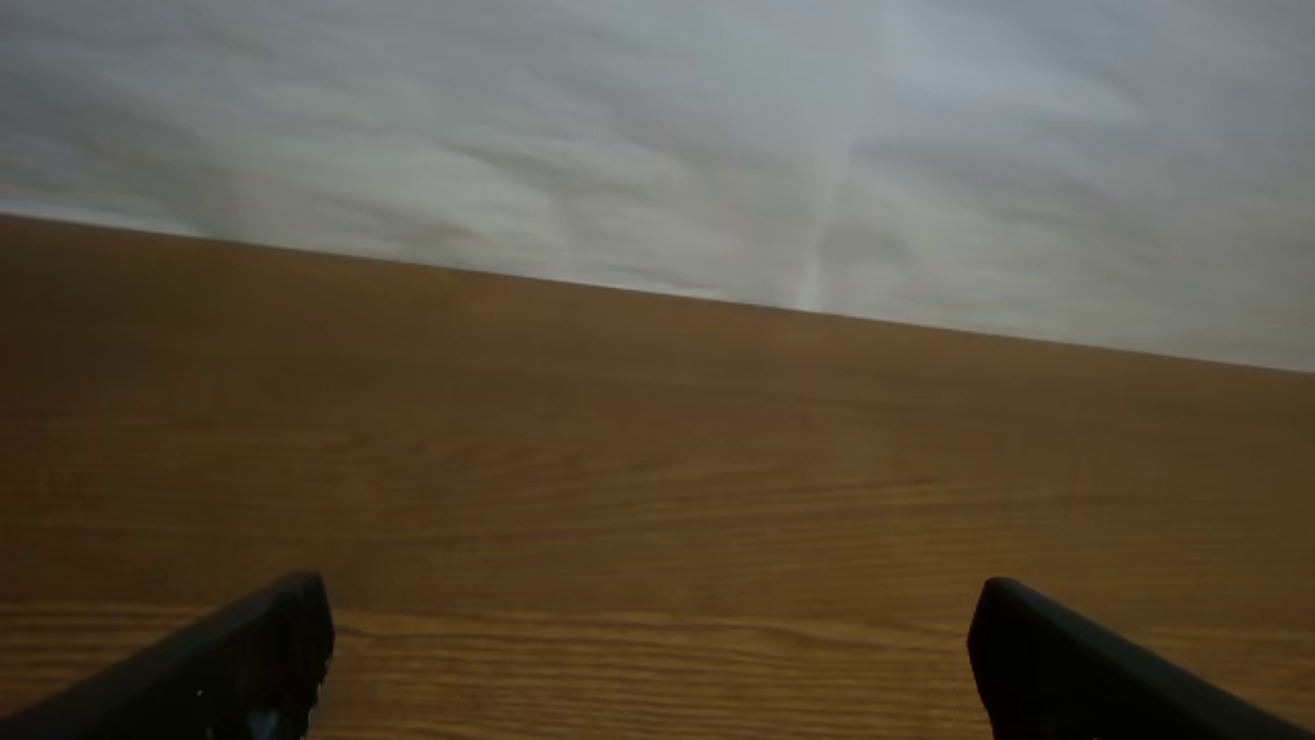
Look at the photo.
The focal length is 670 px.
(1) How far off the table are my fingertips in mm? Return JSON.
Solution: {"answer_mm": 174}
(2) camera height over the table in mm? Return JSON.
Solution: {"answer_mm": 252}
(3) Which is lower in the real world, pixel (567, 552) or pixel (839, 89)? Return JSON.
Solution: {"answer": "pixel (567, 552)"}
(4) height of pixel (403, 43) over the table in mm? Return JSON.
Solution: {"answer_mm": 185}
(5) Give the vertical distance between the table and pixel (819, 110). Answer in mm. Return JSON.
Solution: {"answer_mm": 188}
